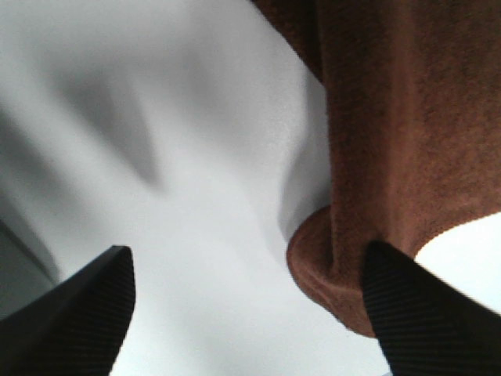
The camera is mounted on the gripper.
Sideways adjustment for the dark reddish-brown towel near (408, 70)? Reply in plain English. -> Probably 5.1 cm right.
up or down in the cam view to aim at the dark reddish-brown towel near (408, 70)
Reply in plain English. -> The gripper should go up.
